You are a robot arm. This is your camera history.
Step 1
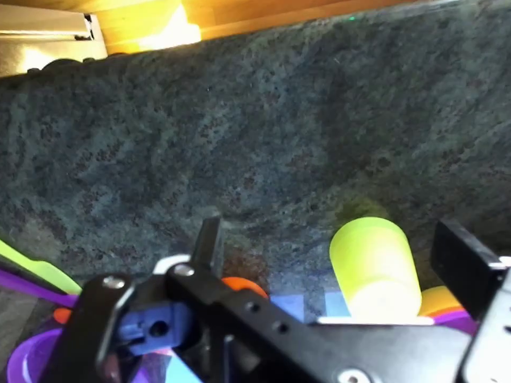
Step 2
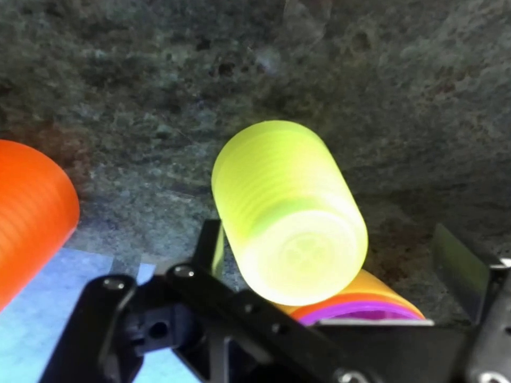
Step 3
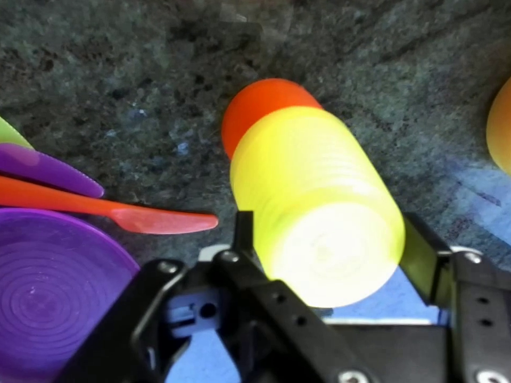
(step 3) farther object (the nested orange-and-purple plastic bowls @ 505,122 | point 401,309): Point 401,309
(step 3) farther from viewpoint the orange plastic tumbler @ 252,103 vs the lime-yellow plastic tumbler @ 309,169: The orange plastic tumbler
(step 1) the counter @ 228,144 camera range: 36.0 centimeters
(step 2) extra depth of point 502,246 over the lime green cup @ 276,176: 11.4 centimeters
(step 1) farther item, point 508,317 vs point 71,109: Point 71,109
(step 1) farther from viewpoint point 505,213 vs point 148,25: Point 148,25
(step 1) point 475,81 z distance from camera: 31.9 centimeters
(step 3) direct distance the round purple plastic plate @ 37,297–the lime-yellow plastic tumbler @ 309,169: 26.4 centimeters
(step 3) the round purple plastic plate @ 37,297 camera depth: 30.7 centimeters
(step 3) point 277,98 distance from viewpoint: 23.7 centimeters
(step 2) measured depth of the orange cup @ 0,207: 16.9 centimeters
